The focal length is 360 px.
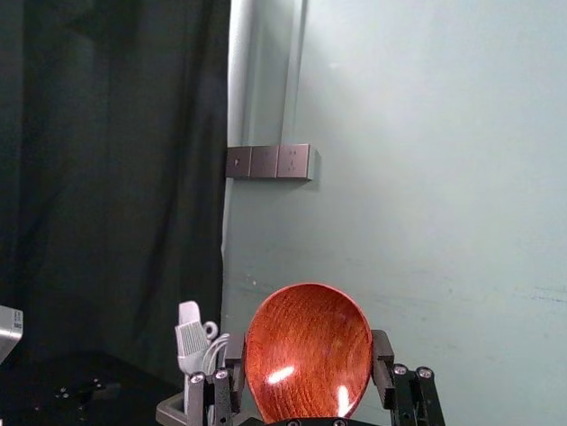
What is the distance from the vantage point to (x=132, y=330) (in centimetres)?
91.5

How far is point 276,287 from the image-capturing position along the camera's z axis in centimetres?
95.0

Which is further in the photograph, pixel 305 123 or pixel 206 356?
pixel 305 123

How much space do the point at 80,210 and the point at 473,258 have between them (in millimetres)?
859

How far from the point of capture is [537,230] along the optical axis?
2.198 ft

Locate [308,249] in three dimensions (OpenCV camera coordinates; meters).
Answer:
(0.063, 0.092, 0.911)

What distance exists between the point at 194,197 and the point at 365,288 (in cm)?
51.4

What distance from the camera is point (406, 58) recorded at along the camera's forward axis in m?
0.808

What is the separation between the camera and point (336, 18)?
89.8cm

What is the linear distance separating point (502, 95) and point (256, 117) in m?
0.602

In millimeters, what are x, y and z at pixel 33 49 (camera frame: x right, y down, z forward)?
(-498, -327, 701)

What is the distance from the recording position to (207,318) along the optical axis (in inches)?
39.37

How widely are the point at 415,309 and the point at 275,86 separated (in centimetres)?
67.6

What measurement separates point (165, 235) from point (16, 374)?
0.422 meters

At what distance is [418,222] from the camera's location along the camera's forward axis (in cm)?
78.0

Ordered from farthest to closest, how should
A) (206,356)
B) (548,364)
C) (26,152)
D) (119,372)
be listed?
(119,372) → (26,152) → (548,364) → (206,356)

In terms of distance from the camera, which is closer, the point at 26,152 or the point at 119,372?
the point at 26,152

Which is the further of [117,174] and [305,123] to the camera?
[305,123]

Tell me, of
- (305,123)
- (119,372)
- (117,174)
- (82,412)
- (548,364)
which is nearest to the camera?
(82,412)

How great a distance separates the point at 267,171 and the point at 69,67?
497mm

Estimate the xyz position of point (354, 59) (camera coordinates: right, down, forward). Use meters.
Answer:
(0.174, -0.377, 0.871)

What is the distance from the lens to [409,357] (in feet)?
2.539

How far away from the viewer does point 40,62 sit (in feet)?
2.335
